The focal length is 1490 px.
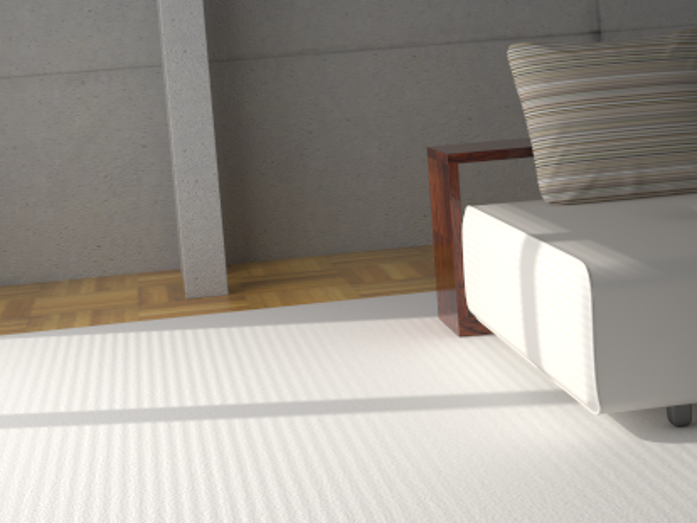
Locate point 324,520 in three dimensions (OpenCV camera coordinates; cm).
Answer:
(-6, 65, 378)

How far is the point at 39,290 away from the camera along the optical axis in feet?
25.1

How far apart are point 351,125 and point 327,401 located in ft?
10.7

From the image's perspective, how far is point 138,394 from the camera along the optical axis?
5.26 meters

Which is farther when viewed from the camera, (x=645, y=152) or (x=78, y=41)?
(x=78, y=41)

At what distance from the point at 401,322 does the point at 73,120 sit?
8.33 ft

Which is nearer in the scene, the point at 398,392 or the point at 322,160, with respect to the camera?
the point at 398,392

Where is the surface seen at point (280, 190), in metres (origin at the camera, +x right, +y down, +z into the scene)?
(-0.37, -0.38, 8.01)

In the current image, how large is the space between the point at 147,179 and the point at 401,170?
4.49ft

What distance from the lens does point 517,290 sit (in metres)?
4.88

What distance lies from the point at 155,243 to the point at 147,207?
0.64 feet

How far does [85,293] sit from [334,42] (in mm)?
1878

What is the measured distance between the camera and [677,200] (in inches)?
210

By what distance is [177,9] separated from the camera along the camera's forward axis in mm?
6856

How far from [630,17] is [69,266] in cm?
333

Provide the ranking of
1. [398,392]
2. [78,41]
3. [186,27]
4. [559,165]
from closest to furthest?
[398,392] < [559,165] < [186,27] < [78,41]

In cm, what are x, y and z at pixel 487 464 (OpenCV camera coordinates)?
(38, 56, 413)

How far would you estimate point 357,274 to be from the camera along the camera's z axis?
290 inches

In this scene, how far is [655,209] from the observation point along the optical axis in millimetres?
5172

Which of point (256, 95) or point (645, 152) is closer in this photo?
point (645, 152)

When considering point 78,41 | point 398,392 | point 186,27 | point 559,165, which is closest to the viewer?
point 398,392

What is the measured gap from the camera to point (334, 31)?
7.92 metres

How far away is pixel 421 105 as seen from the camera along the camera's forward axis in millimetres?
8047
